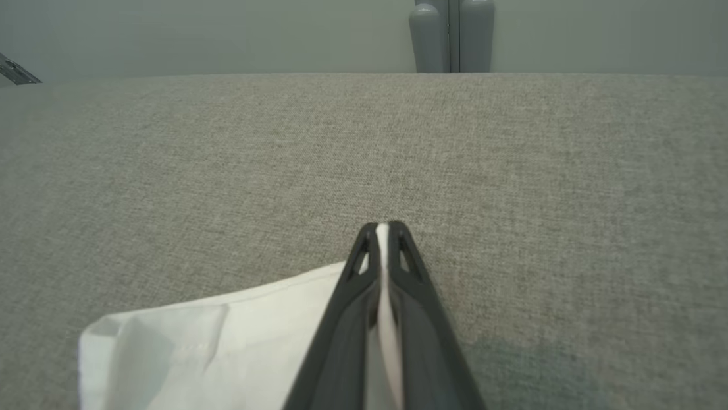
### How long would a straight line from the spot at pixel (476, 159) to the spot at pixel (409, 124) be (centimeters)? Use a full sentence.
The segment joining the spot at pixel (476, 159) and the spot at pixel (409, 124) has a length of 3.5 centimeters.

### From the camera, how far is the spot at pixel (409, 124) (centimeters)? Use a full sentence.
From where the picture was taken, the spot at pixel (409, 124) is about 14.0 centimeters away.

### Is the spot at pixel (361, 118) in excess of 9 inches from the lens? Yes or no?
No.

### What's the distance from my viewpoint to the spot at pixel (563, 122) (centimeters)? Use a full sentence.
The distance from the camera to the spot at pixel (563, 122) is 12.3 centimeters.

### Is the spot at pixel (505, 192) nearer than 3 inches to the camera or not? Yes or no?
No.

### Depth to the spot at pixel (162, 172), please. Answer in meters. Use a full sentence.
In this image, the depth of the spot at pixel (162, 172) is roughly 0.158 meters.

